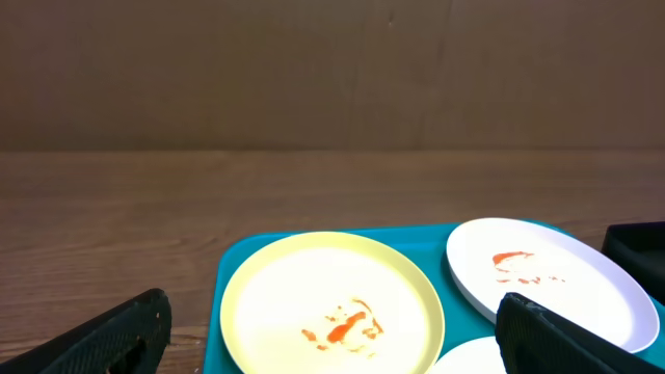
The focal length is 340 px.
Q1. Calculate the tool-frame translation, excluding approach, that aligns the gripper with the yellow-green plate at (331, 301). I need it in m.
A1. left by 0.002 m, down by 0.157 m

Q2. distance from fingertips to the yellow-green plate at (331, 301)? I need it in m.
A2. 0.224 m

